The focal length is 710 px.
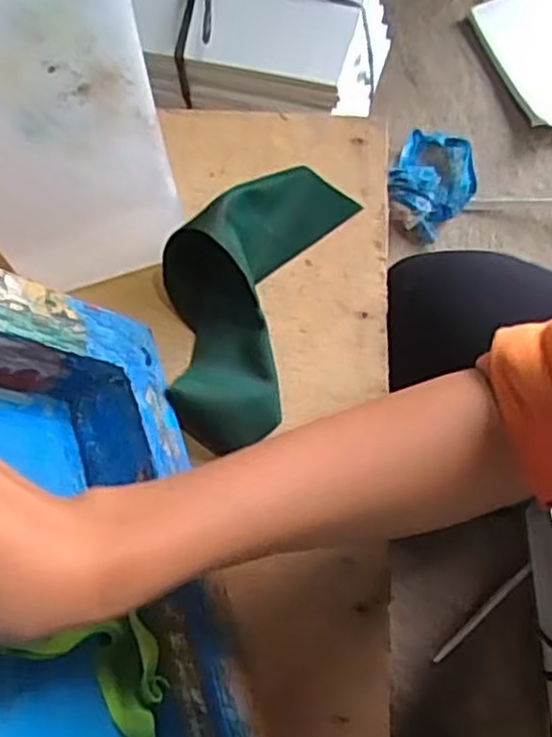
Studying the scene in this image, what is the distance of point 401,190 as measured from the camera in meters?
0.810

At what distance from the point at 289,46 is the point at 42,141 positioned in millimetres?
474

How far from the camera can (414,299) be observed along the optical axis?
0.446m

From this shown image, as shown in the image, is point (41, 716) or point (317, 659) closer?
point (41, 716)

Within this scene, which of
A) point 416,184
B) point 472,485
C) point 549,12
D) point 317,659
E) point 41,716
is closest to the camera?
point 41,716

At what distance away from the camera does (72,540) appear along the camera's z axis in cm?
22.9

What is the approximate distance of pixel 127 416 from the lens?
1.132ft

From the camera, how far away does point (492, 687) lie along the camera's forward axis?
2.305 ft

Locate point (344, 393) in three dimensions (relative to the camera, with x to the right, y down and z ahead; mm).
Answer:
(39, 16, 398)

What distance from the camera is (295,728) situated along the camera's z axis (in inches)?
13.27

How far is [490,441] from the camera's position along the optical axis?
303 millimetres

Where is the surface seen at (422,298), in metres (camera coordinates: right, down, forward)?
(0.093, -0.042, 0.445)

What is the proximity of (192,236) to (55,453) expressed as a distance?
132mm

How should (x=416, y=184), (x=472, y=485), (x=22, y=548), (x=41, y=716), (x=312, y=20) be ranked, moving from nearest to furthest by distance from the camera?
(x=22, y=548)
(x=41, y=716)
(x=472, y=485)
(x=312, y=20)
(x=416, y=184)

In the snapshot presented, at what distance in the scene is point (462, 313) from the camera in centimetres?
44.4

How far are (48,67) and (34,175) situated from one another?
58mm

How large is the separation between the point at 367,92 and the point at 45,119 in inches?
21.13

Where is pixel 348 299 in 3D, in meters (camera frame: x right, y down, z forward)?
(0.043, -0.038, 0.416)

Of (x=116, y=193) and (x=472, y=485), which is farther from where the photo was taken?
(x=116, y=193)

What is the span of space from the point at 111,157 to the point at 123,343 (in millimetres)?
86

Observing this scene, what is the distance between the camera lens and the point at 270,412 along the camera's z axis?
0.387m

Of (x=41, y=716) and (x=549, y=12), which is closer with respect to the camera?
(x=41, y=716)

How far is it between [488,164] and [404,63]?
17.8cm
